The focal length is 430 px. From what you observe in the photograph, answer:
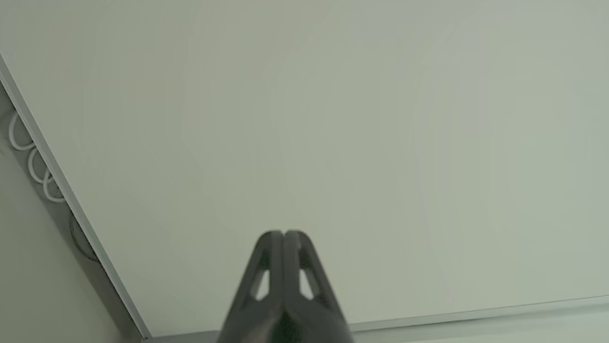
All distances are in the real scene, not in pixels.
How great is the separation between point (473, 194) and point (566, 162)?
152 mm

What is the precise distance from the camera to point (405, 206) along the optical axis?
72.3 centimetres

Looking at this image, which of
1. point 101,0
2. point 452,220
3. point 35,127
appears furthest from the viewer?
point 452,220

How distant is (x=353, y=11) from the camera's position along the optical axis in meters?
0.580

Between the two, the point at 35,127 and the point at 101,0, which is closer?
the point at 101,0

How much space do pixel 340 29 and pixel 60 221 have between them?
619 mm

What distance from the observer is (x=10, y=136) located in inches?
27.35

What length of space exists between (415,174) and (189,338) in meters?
0.591

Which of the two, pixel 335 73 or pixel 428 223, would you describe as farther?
pixel 428 223

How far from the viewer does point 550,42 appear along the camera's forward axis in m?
0.601

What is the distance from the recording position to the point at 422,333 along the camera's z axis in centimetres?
87.1

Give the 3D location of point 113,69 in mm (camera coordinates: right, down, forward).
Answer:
(-275, -147, 615)

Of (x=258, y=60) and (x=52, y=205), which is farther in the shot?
(x=52, y=205)

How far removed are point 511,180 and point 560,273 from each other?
0.829 feet

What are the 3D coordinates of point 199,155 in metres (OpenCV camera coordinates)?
(-0.167, -0.024, 0.679)

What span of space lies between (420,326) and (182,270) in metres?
0.504

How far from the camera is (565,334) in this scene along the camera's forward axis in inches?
33.64

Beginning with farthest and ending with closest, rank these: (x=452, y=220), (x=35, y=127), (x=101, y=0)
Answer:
(x=452, y=220) → (x=35, y=127) → (x=101, y=0)

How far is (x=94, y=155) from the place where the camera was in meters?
0.679

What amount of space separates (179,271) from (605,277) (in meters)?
0.825

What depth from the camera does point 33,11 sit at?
578 millimetres

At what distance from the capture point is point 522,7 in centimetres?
58.0

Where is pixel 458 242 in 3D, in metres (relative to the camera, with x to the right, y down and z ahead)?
(0.278, 0.129, 0.759)
